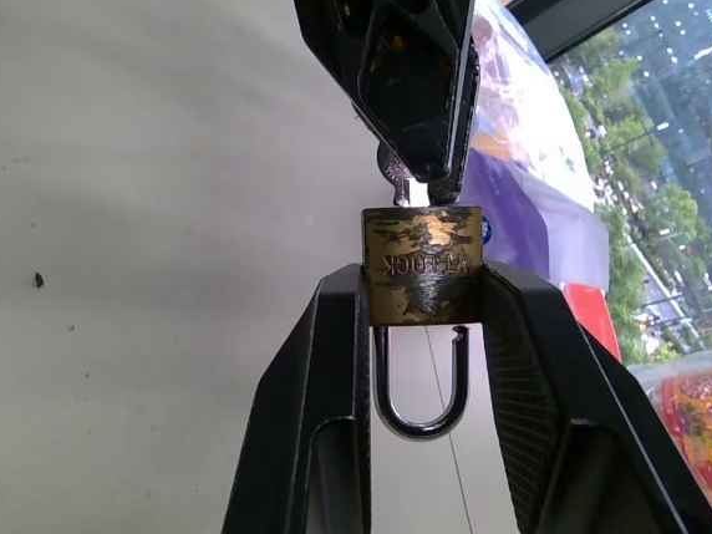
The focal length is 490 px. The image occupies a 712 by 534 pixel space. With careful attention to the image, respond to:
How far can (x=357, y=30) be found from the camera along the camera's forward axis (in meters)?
0.09

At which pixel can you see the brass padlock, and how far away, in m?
(421, 265), 0.096 m

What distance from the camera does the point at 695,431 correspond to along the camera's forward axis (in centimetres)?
34.6

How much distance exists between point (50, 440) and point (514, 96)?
0.37 metres

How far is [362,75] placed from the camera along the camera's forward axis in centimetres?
9.1

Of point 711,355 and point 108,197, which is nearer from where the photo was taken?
point 108,197

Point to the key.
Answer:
(392, 164)

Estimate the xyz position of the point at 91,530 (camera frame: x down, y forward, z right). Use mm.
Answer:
(74, 137, -74)

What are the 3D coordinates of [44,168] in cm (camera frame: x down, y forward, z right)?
(-3.4, 16.7, -10.9)

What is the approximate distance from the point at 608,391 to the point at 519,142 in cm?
31.8

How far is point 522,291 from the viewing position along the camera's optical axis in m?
0.08

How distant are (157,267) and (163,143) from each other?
0.194 ft

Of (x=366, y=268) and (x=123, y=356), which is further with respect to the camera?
(x=123, y=356)

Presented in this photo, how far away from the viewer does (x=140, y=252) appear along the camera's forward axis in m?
0.18

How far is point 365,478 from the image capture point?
0.07 m

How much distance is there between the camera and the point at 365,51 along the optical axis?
89 mm

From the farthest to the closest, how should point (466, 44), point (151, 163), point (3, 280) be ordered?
1. point (151, 163)
2. point (3, 280)
3. point (466, 44)

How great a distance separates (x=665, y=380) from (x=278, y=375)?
0.36 meters

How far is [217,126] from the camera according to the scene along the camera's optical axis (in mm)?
237
